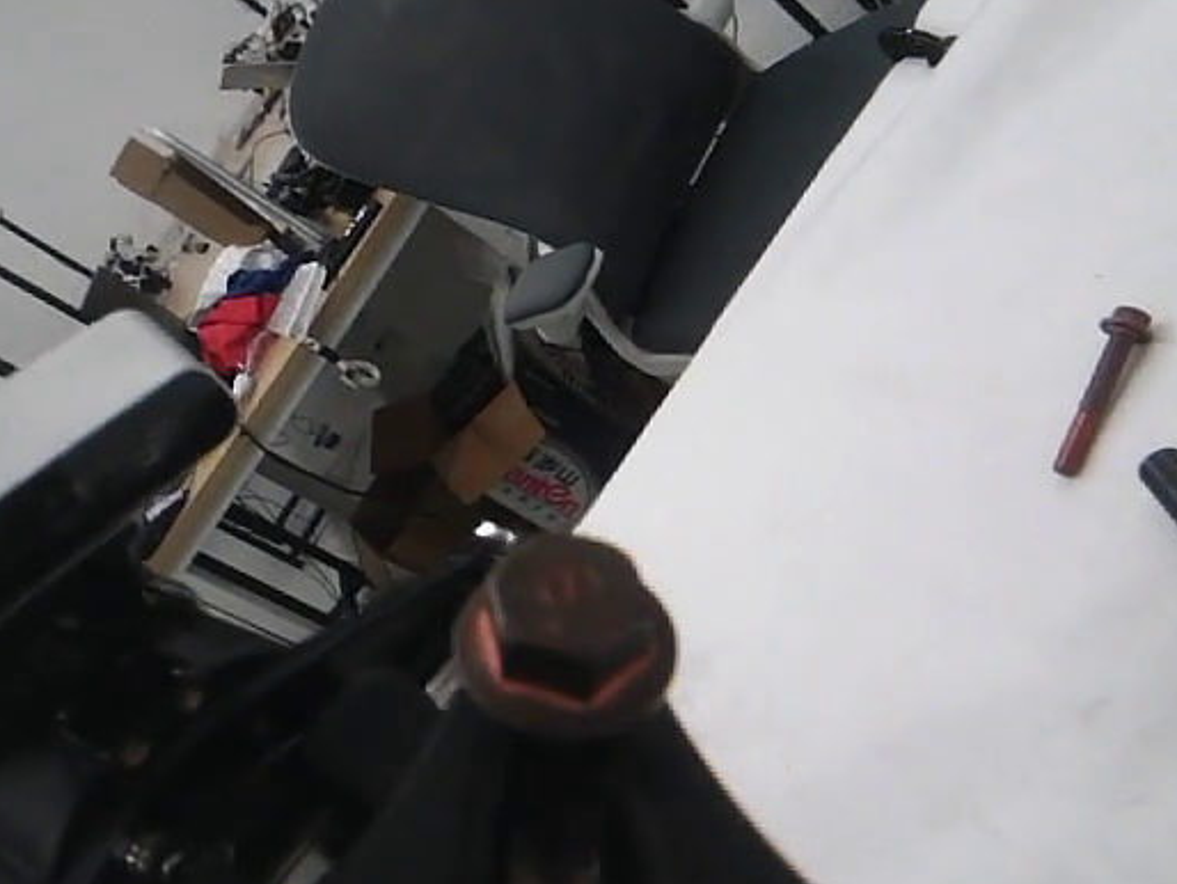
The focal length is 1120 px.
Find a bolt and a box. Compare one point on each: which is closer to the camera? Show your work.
Bolt: at (1130, 326), depth ≈ 46.1 cm
Box: at (154, 175), depth ≈ 208.7 cm
Depths: 46.1 < 208.7
Closer to the camera: bolt
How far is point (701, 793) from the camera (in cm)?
9.3
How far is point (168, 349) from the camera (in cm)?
20.2
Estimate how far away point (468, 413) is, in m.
2.239
